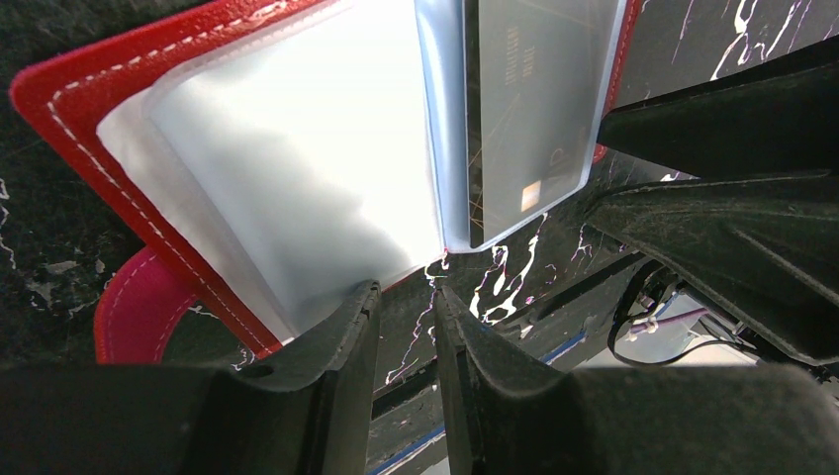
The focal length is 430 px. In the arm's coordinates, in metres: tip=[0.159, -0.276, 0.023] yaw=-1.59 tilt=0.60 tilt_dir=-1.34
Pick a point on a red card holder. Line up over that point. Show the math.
Red card holder: at (71, 88)
Spot straight below the gripper: (398, 284)
Offset right in the image ≈ -0.062 m
Offset up in the image ≈ 0.085 m
Image right, in the arm's axes = (cos(yaw), sin(yaw)) = (cos(-1.59), sin(-1.59)) = (-0.019, -1.000)
Image up, in the arm's axes = (-sin(yaw), cos(yaw)) = (1.000, -0.019)
Move = offset right × image right + offset up × image up = -0.062 × (-0.019, -1.000) + 0.085 × (1.000, -0.019) = (0.086, 0.060) m
Goal = tip + move = (0.159, -0.276) + (0.086, 0.060) = (0.245, -0.216) m
Distance to move = √(0.086² + 0.060²) = 0.105 m
Lined up to begin with (within 0.02 m)? 0.105 ≥ 0.02, so no
